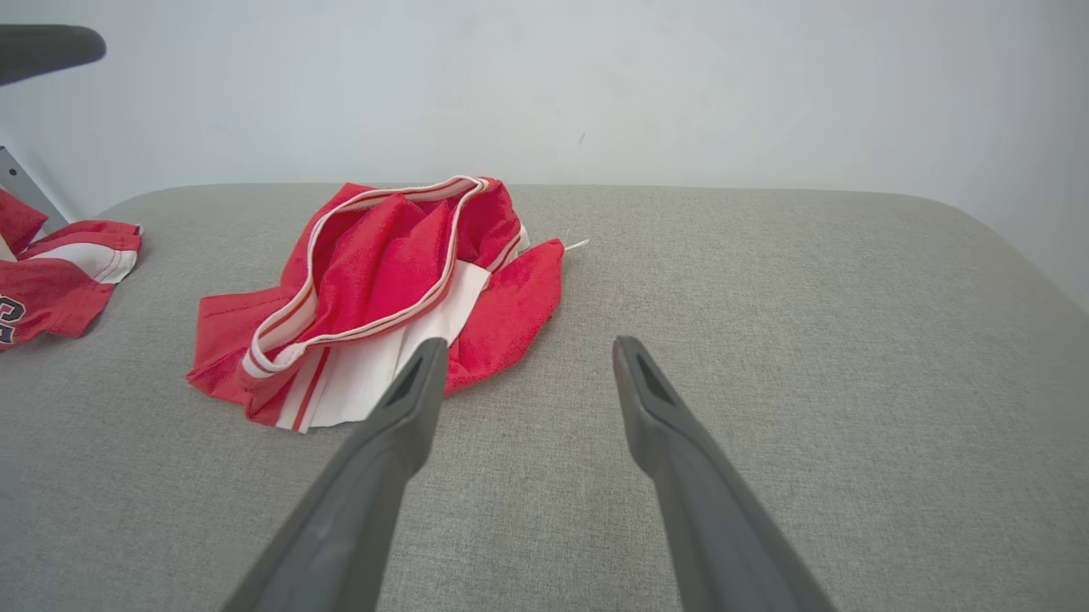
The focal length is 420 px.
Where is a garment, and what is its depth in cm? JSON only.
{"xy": [413, 269], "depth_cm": 23.7}
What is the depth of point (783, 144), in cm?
53.9
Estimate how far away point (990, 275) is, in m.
0.32
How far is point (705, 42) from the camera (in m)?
0.48
